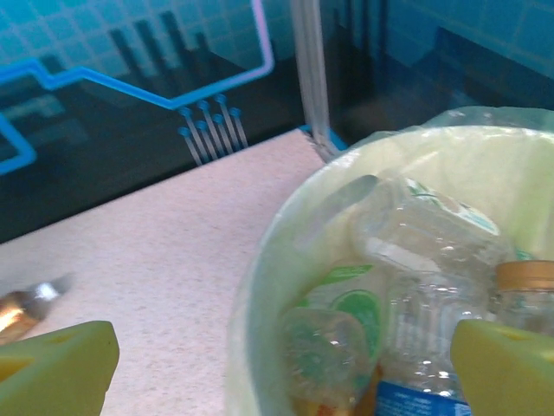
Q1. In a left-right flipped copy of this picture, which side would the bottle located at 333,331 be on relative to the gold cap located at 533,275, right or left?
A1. right

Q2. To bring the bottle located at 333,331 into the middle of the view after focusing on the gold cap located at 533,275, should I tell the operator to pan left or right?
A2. left

